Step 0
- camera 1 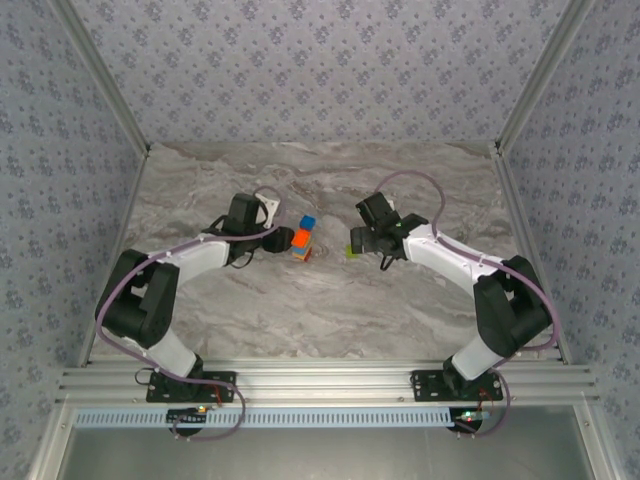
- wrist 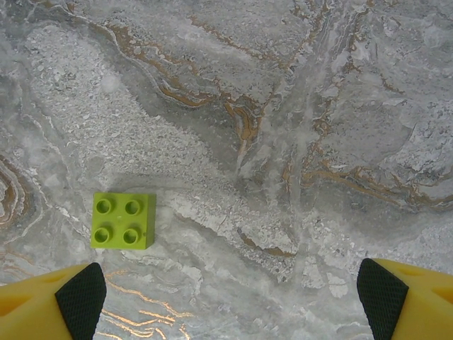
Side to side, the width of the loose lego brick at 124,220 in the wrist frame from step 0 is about 3.5 cm.
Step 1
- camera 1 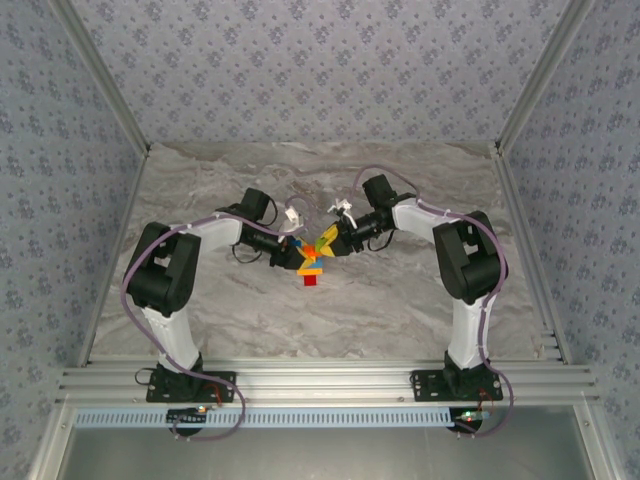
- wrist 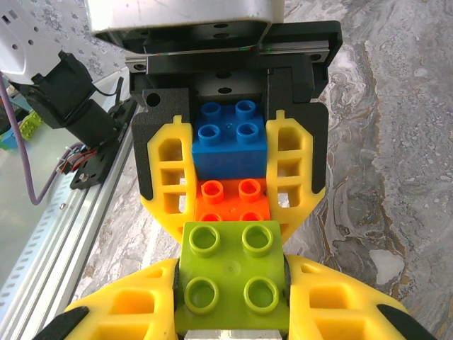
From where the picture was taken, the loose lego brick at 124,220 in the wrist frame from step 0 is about 15.6 cm away.
